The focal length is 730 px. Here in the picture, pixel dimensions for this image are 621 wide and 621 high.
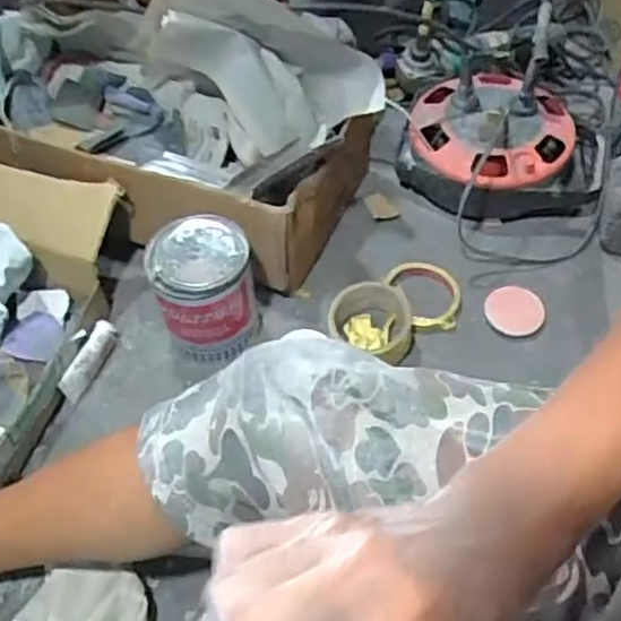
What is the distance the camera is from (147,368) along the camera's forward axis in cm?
81.8

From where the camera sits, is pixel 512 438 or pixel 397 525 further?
pixel 512 438

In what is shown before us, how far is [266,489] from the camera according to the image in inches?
18.77

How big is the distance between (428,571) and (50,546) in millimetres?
438

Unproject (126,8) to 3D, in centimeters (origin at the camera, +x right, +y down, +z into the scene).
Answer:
(-21.2, -34.7, 84.7)

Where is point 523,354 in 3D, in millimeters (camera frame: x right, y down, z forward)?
(241, 50, 821)

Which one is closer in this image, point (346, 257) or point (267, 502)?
point (267, 502)

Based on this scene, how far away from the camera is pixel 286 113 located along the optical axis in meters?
0.860

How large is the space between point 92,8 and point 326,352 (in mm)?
626

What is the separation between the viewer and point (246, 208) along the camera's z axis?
0.777 m

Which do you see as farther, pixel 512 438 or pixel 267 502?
pixel 267 502

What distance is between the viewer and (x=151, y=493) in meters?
0.532

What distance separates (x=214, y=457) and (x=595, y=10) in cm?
90.7

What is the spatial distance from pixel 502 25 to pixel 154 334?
64.2cm

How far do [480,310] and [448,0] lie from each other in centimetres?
49.7

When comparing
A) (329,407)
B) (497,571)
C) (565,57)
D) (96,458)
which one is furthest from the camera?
(565,57)

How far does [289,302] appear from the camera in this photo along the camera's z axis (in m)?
0.862

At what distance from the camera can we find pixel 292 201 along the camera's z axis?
772 millimetres

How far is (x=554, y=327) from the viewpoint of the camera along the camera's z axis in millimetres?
840

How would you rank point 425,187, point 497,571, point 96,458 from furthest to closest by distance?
point 425,187
point 96,458
point 497,571

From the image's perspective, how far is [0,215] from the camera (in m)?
0.805

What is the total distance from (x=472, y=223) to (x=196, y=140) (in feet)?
1.196

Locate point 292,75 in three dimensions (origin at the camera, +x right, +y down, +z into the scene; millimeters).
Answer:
(-21, -277, 866)
